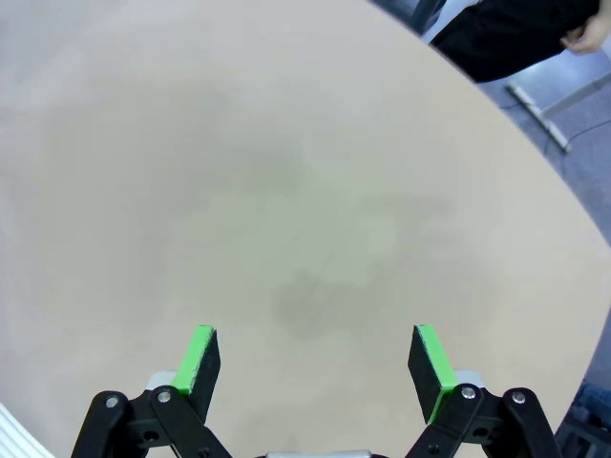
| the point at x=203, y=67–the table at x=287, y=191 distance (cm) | 15 |
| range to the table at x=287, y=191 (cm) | 30 |
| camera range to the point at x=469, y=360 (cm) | 31 |
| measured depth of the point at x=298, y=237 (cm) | 29 |
